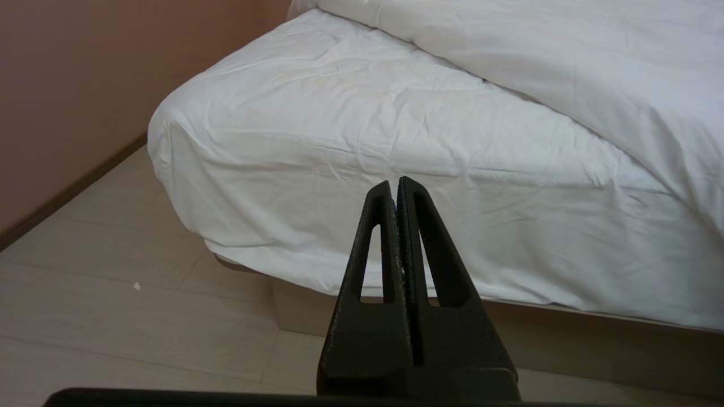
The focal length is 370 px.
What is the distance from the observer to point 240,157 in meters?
0.55

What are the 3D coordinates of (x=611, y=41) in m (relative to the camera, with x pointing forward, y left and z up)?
(0.598, -0.407, 0.273)

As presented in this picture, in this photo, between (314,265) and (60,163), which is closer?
(314,265)

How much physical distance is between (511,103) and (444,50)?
0.22m

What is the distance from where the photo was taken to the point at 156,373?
2.563ft

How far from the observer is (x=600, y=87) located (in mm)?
495

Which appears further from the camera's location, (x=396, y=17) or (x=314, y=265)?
(x=396, y=17)

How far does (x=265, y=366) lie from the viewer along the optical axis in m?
0.80

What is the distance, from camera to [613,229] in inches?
19.13

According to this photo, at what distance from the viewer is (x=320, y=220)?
22.82 inches

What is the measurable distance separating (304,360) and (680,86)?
804 millimetres

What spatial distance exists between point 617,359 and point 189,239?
1115 millimetres

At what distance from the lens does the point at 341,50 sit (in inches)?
29.70

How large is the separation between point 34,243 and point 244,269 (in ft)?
2.96

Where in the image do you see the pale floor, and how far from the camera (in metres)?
[113, 328], 0.866 metres

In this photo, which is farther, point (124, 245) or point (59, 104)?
point (59, 104)

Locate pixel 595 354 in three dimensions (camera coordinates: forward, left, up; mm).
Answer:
(744, -474, -297)

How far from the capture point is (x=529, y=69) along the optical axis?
56.9cm
